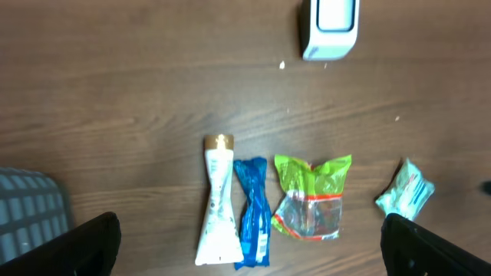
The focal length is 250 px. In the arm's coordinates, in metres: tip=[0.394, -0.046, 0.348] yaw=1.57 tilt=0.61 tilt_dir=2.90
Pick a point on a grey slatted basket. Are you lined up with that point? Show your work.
Grey slatted basket: at (36, 218)
Where the gripper would land if lowered straight down: (214, 185)
Offset right in the picture ≈ -0.213 m
Offset up in the picture ≈ -0.035 m
Picture right, in the arm's axes = (cos(yaw), sin(yaw)) = (cos(1.57), sin(1.57)) = (0.001, 1.000)
Picture up, in the arm's axes = (-sin(yaw), cos(yaw)) = (-1.000, 0.001)
Move = offset right × picture right + offset up × picture up = -0.213 × (0.001, 1.000) + (-0.035) × (-1.000, 0.001) = (0.035, -0.213) m
New position = tip + move = (0.394, -0.046) + (0.035, -0.213) = (0.429, -0.259) m
Distance to move = √(0.035² + (-0.213)²) = 0.216 m
Lined up (within 0.02 m)? 0.216 ≥ 0.02, so no
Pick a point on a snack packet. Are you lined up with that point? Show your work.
Snack packet: at (249, 169)
Where the gripper would land if lowered straight down: (214, 185)
Offset right in the picture ≈ 0.059 m
Offset up in the picture ≈ 0.028 m
Picture right, in the arm's axes = (cos(yaw), sin(yaw)) = (cos(1.57), sin(1.57)) = (0.001, 1.000)
Picture up, in the arm's axes = (-sin(yaw), cos(yaw)) = (-1.000, 0.001)
Move = offset right × picture right + offset up × picture up = 0.059 × (0.001, 1.000) + 0.028 × (-1.000, 0.001) = (-0.028, 0.059) m
New position = tip + move = (0.394, -0.046) + (-0.028, 0.059) = (0.366, 0.013) m
Distance to move = √((-0.028)² + 0.059²) = 0.065 m
Lined up (within 0.02 m)? 0.065 ≥ 0.02, so no
